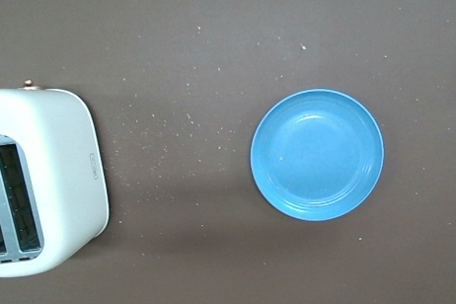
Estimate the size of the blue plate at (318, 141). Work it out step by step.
True size ≈ 19.8 cm
Edge pixels: (269, 202), (364, 107)
Size in pixels = √((364 - 269)² + (202 - 107)²) = 134 px
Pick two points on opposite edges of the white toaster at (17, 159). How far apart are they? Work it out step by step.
True size ≈ 21.4 cm
Edge pixels: (2, 89), (43, 271)
Size in pixels = √((43 - 2)² + (271 - 89)²) = 187 px
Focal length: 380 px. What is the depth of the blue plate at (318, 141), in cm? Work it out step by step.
Distance = focal length · true size / size in pixels = 380 · 19.8 / 134 = 56.1 cm
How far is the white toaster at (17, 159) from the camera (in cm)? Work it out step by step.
Distance = focal length · true size / size in pixels = 380 · 21.4 / 187 = 43.5 cm
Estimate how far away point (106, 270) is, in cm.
62.7
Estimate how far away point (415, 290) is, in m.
0.638
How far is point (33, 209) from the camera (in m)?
0.437
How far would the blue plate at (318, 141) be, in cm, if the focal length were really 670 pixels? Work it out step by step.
Distance = focal length · true size / size in pixels = 670 · 19.8 / 134 = 99.0 cm
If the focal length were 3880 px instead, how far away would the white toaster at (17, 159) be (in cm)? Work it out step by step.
Distance = focal length · true size / size in pixels = 3880 · 21.4 / 187 = 444.0 cm
